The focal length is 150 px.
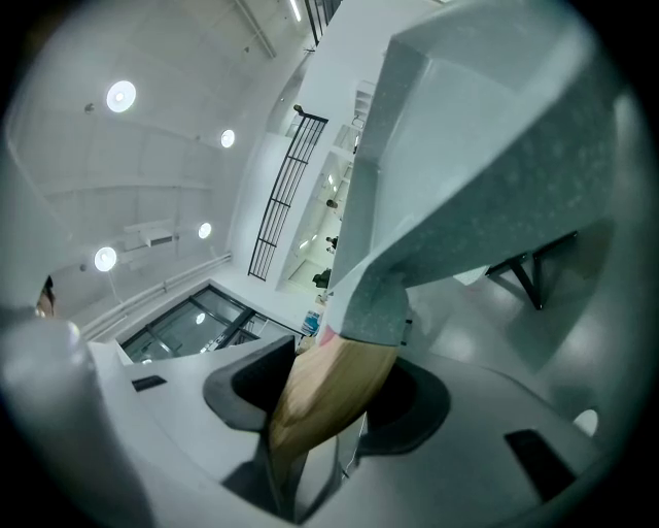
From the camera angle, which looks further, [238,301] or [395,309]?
[238,301]

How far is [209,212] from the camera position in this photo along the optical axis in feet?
13.084

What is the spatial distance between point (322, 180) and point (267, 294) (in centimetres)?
416.0

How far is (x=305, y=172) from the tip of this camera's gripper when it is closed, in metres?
4.995

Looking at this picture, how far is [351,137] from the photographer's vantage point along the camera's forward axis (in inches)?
157.87

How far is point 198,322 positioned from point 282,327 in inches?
98.21

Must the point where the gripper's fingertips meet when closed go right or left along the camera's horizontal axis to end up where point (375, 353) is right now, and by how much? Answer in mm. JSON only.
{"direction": "right", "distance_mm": 27}

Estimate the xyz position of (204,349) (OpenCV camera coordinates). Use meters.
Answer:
(-3.082, 2.156, 2.947)

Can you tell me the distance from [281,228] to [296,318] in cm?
293.1

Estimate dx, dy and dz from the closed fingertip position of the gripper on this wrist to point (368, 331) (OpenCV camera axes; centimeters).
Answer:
(2.4, -2.3, -4.3)

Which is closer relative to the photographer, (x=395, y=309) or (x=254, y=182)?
(x=395, y=309)

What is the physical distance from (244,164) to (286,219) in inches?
92.05

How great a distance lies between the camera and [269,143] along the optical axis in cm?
406.6

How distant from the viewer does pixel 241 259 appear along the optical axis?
5451 millimetres

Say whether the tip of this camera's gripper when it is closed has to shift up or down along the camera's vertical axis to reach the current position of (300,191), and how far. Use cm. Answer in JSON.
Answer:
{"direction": "up", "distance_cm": 218.8}

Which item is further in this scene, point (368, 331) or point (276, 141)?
point (276, 141)

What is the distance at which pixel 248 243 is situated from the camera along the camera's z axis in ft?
17.120

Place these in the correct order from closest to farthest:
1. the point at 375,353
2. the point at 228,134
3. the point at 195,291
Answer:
the point at 375,353 < the point at 228,134 < the point at 195,291

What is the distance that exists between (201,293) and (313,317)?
3.697m

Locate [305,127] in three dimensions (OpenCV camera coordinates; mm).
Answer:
(-716, -4032, 3806)

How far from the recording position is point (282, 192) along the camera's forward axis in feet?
15.008

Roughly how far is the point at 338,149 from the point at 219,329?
6.045 meters

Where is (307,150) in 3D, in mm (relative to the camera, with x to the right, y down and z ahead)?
(-656, -3357, 4087)

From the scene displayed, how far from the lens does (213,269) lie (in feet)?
15.542

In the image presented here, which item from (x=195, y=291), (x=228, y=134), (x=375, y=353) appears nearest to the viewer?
(x=375, y=353)

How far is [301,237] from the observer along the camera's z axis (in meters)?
5.461

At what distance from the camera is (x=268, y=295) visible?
503.7 centimetres
